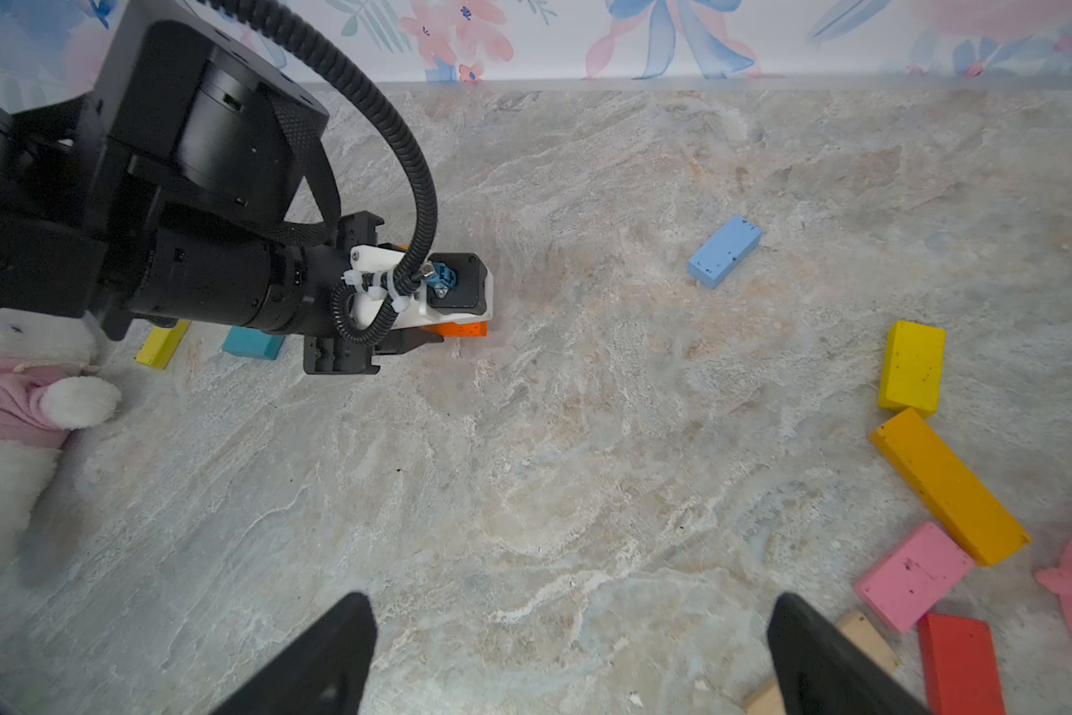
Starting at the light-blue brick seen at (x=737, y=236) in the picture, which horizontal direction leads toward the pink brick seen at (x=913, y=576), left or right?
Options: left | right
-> right
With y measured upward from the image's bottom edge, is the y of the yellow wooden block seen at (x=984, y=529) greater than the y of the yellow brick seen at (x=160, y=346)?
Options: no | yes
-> no
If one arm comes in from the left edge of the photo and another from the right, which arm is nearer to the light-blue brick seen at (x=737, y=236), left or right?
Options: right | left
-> right
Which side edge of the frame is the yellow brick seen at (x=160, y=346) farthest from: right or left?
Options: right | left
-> right
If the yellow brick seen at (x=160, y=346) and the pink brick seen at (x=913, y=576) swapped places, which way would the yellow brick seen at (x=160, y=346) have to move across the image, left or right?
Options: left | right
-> right
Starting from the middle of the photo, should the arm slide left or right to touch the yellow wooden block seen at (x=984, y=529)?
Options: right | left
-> right
